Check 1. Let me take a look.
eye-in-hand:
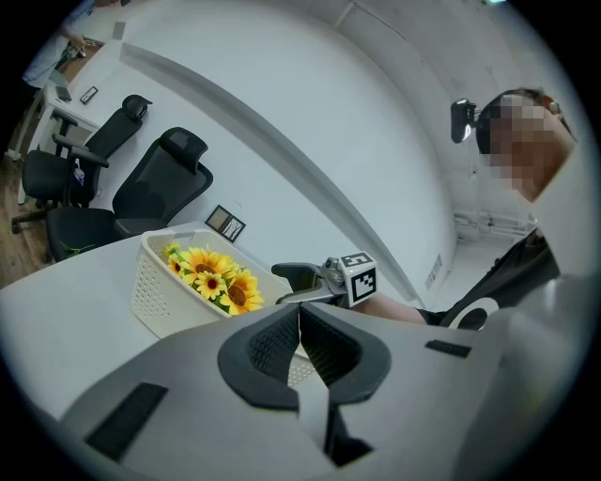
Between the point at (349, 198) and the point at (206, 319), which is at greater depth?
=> The point at (349, 198).
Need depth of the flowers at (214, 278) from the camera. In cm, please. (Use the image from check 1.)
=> 15.5 centimetres.
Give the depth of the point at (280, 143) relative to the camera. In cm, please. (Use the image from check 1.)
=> 82.5 centimetres.
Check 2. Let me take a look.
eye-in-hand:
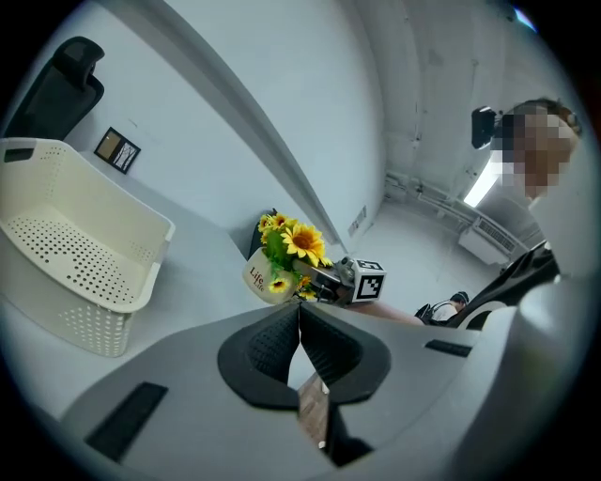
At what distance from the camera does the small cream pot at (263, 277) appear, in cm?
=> 25.2 centimetres.
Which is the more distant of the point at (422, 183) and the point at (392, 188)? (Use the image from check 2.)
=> The point at (392, 188).
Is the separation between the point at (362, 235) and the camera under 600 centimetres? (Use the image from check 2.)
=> Yes.
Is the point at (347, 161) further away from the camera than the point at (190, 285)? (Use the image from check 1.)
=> Yes.
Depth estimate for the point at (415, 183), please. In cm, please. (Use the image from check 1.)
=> 114.8 centimetres.
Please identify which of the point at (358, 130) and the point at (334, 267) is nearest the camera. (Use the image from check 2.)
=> The point at (334, 267).
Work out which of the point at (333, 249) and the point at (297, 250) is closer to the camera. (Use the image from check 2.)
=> The point at (297, 250).
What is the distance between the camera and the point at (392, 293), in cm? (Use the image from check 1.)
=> 152.8 centimetres.
